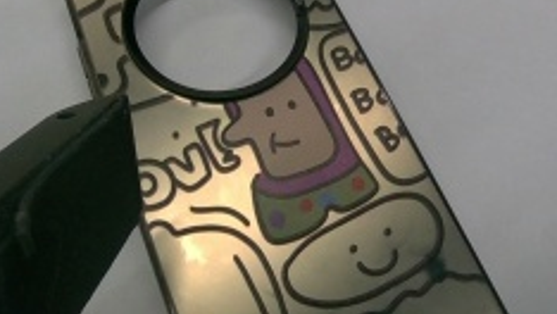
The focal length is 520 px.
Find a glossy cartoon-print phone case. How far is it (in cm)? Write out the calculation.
Location: (329, 291)
Edge pixels: (144, 230), (411, 138)
Size in the image = sqrt((411 - 144)**2 + (230 - 138)**2) = 282 px
Real size ~ 7.8 cm
Distance = focal length * real size / size in the image = 520 * 7.8 / 282 = 14.4 cm
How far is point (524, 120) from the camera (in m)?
0.18
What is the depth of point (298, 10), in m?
0.17
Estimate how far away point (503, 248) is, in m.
0.16
